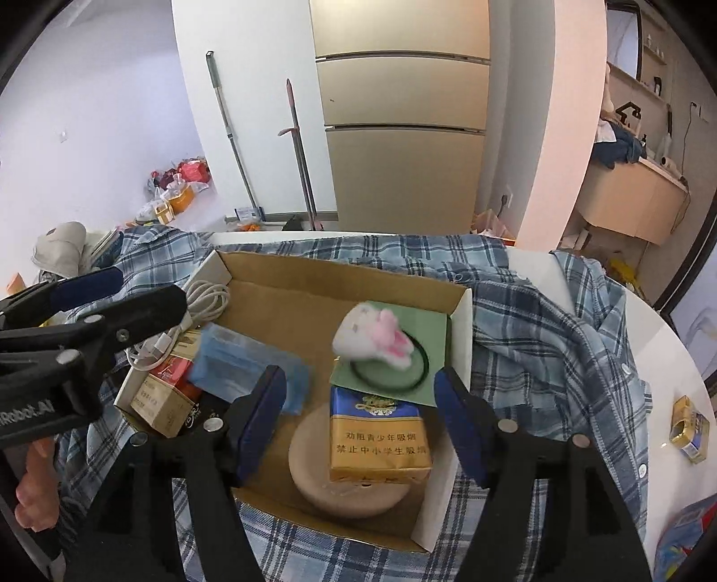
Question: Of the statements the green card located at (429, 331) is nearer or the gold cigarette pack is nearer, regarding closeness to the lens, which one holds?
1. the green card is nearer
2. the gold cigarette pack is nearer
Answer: 2

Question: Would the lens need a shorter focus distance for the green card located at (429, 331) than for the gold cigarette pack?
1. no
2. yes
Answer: 1

